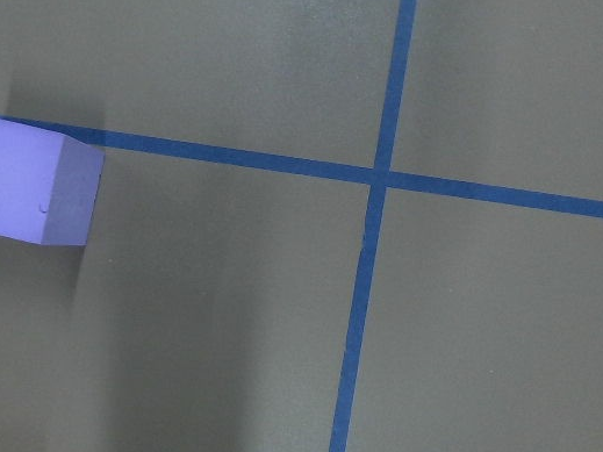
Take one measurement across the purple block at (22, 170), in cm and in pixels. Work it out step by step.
Real size: about 5.9 cm
Edges: (7, 236), (32, 127)
Size in the image = sqrt((32 - 7)^2 + (236 - 127)^2) = 112 px
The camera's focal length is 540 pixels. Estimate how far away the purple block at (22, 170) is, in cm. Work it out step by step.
Distance from the camera = focal length * real size / size in the image = 540 * 5.9 / 112 = 28.4 cm
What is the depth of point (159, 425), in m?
0.34
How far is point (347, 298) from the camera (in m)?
0.34
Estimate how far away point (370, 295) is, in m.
0.34
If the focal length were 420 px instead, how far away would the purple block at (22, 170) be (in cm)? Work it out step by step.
Distance from the camera = focal length * real size / size in the image = 420 * 5.9 / 112 = 22.1 cm
